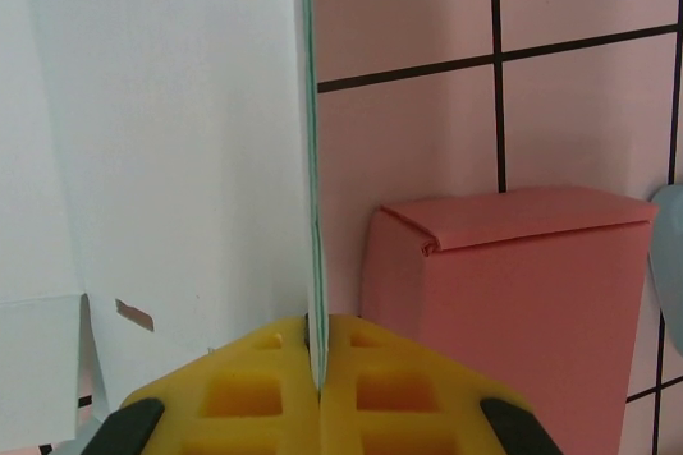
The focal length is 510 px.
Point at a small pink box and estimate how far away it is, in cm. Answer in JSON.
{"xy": [519, 283], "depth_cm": 17.9}
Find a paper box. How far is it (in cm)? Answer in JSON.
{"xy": [105, 132], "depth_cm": 14.2}
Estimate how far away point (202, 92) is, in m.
0.12
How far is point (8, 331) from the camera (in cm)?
16.0
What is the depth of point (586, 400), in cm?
20.2
